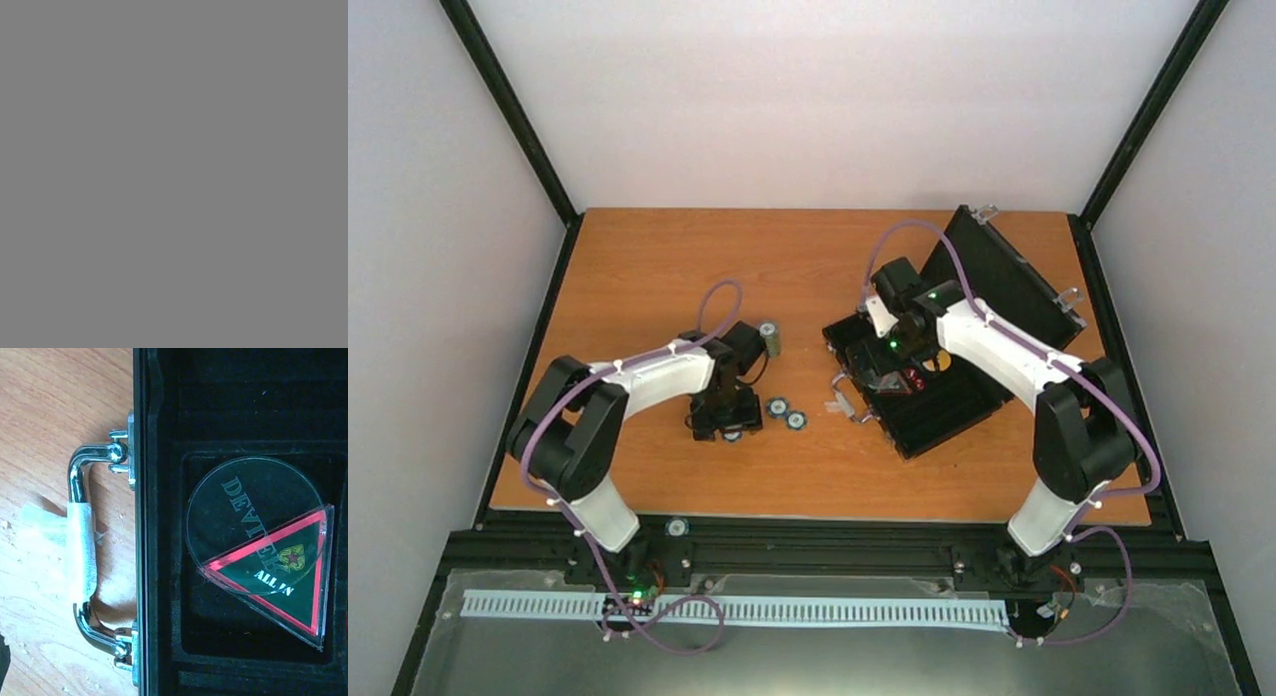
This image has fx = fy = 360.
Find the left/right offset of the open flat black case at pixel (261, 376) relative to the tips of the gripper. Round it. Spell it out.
Four centimetres right.
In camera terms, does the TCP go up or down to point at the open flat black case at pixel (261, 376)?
Up.
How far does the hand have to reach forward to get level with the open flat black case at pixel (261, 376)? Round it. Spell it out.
Ten centimetres.
